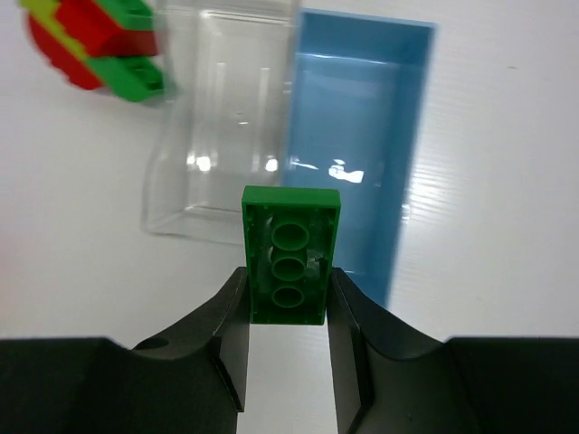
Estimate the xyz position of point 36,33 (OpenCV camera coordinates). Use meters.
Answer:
(-0.170, -0.123, 0.230)

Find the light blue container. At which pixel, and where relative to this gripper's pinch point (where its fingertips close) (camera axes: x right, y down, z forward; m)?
[362,136], offset (0.051, -0.084, 0.113)

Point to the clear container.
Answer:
[217, 127]

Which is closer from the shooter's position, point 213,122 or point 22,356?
point 22,356

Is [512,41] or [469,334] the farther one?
[469,334]

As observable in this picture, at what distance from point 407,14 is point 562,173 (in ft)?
0.536

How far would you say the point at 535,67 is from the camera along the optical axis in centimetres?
25.1

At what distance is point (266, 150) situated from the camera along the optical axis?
0.876ft

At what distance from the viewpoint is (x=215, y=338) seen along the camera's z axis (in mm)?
76

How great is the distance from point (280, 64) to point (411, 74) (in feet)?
0.311

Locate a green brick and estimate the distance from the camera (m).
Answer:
(289, 255), 0.124 m

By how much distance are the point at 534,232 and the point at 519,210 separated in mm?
22

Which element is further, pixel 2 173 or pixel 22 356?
pixel 2 173

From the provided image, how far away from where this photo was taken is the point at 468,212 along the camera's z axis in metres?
0.270

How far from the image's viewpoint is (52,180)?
0.913ft

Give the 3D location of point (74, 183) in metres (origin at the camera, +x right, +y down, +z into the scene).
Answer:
(-0.175, -0.030, 0.278)

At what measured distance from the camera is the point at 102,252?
0.941ft

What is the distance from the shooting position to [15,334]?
30.2 centimetres

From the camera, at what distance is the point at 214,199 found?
276mm

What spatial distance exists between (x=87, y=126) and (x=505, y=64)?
0.313 m
